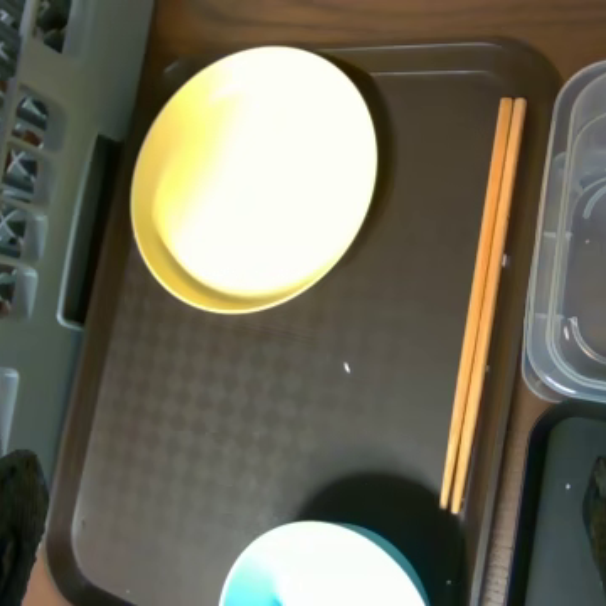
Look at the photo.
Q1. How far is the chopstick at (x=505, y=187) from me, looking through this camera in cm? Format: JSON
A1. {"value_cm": 31.5}

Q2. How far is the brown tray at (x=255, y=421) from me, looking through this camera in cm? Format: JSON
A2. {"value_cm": 35.8}

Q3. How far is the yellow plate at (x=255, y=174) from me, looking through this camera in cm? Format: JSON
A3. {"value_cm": 38.5}

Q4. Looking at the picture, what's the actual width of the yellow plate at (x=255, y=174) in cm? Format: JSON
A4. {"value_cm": 18.5}

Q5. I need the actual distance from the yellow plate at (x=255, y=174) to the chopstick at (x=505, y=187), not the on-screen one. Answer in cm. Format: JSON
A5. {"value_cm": 16.9}

